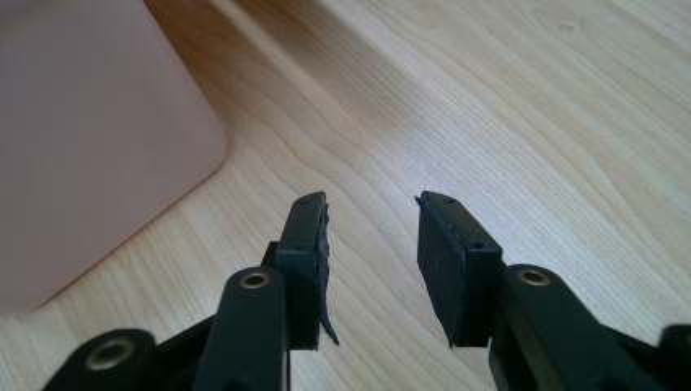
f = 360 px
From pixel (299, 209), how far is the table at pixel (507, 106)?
~0.168m
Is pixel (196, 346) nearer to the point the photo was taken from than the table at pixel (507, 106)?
yep
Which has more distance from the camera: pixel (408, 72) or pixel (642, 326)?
pixel (408, 72)
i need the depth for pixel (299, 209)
~0.094m
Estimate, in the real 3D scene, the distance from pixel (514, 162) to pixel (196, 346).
~0.185m
